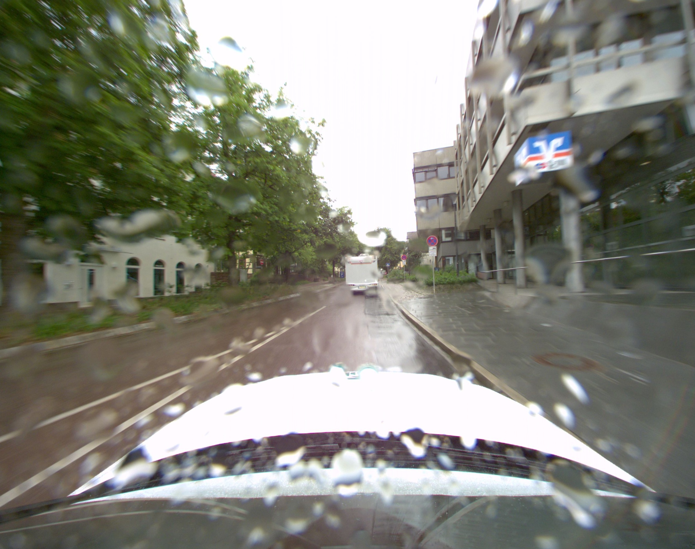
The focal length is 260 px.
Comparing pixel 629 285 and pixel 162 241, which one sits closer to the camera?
pixel 629 285

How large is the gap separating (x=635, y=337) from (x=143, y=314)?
1209 cm

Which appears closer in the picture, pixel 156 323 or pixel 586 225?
pixel 156 323

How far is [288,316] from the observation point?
916 centimetres

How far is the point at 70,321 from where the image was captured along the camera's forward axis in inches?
269

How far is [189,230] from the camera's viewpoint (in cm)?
953

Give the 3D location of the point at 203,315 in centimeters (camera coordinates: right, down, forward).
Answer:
(-570, 162, 995)

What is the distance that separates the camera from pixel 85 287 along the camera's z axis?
1343 centimetres

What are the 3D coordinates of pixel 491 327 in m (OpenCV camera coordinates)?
(3.24, 1.24, 6.06)

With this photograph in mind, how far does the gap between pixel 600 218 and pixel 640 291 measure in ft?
22.4

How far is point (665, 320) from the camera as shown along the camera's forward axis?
4021mm

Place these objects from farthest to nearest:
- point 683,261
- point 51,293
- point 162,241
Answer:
point 51,293, point 162,241, point 683,261

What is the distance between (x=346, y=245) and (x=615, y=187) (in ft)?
116

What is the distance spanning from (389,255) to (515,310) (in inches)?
1972

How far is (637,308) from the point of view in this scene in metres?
4.53

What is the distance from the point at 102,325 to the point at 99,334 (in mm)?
453

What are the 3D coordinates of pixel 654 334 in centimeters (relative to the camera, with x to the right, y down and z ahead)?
(471, 96, 406)

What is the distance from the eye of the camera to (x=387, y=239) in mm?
59293

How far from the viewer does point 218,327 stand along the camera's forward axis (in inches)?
297

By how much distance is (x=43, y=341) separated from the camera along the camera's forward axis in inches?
232

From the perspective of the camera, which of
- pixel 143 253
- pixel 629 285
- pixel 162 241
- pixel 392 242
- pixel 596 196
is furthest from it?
pixel 392 242

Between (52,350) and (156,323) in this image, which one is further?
(156,323)

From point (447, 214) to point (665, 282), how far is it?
71.0ft
